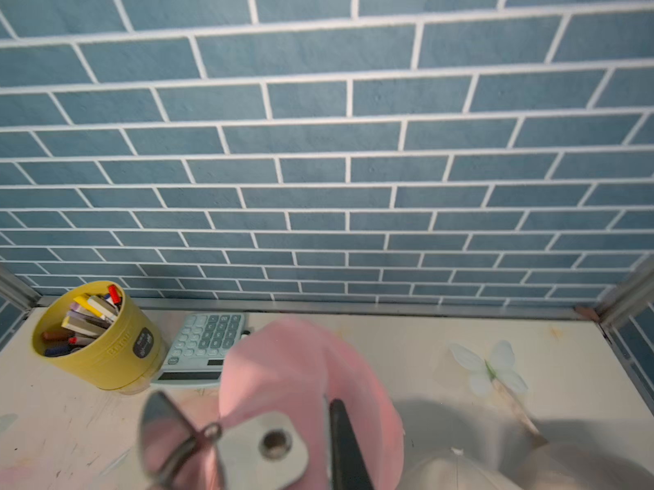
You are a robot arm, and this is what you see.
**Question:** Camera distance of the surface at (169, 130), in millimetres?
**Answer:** ~339 millimetres

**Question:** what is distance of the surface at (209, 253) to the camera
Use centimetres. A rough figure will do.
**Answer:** ~49 centimetres

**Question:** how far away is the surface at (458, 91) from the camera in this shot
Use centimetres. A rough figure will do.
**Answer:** ~30 centimetres

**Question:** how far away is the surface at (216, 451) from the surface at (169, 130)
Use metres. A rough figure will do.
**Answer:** ~0.37 metres

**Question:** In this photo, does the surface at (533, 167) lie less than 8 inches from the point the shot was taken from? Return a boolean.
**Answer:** false

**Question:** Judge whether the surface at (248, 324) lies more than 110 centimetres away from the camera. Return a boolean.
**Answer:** false

